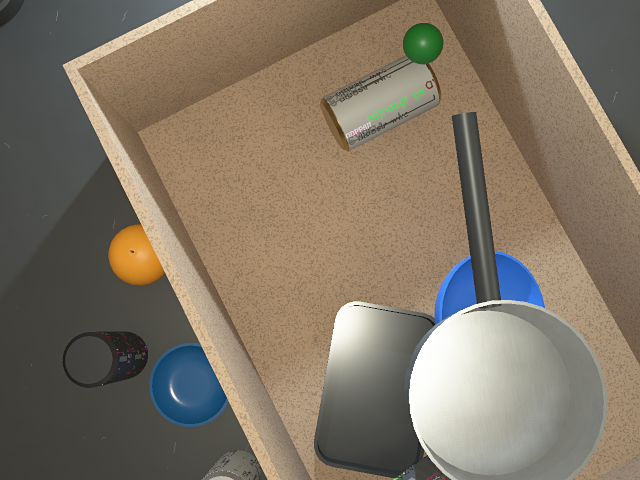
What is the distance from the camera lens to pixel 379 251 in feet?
2.870

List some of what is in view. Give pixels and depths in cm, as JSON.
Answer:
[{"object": "can", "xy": [380, 102], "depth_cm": 82.8}, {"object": "tray", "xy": [369, 390], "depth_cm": 85.4}]

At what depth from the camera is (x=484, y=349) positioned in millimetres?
763

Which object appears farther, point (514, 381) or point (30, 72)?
point (30, 72)

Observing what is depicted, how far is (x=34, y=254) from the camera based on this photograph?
88.1 centimetres

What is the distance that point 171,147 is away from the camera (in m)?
0.891

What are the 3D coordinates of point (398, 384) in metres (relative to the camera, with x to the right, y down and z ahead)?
(0.087, 0.160, 0.855)

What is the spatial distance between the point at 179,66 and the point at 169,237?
0.184 m

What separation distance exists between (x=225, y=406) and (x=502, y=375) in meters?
0.297

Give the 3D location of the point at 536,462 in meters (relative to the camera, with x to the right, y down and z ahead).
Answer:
(0.208, 0.214, 0.743)

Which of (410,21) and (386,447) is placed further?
(410,21)

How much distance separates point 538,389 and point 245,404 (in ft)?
0.968

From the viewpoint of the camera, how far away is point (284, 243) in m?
0.877

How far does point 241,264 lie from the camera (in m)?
0.875

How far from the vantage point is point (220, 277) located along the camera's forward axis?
0.873m

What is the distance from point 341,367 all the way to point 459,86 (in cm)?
35.0

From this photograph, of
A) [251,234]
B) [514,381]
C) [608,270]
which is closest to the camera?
[514,381]

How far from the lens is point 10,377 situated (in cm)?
86.6
